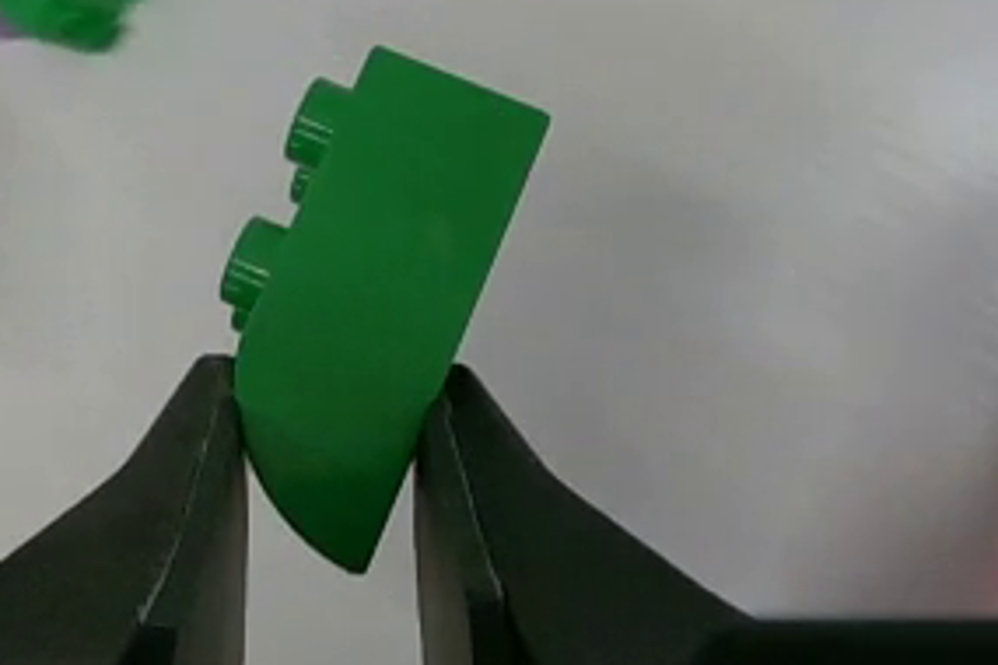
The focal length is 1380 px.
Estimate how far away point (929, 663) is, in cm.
3.4
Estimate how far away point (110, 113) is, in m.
0.37
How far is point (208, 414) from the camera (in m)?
0.12
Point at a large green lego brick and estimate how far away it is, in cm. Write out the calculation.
Position in the image: (351, 302)
Edge pixels: (266, 493), (439, 72)
Size in pixels = sqrt((439 - 266)^2 + (493 - 72)^2) = 455 px
Physical size: about 4.2 cm
Distance = focal length * physical size / size in pixels = 1380 * 4.2 / 455 = 12.7 cm
